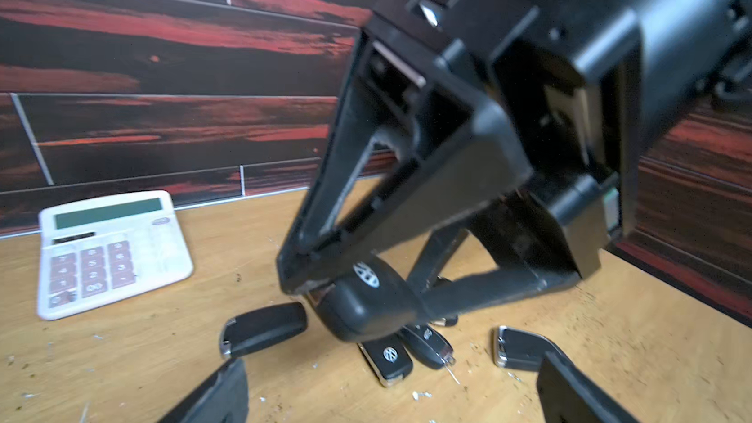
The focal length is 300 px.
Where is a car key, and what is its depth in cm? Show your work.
Location: (386, 356)
Endpoints: (371, 367), (404, 348)
Size in the image = √((404 - 371)² + (367 - 348)²) = 38 px
Physical size ≈ 3.4 cm
Depth = focal length × physical size / size in the image = 300 × 3.4 / 38 = 26.8 cm
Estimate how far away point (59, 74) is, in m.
0.354
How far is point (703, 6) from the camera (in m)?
0.070
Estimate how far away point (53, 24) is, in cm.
33.6
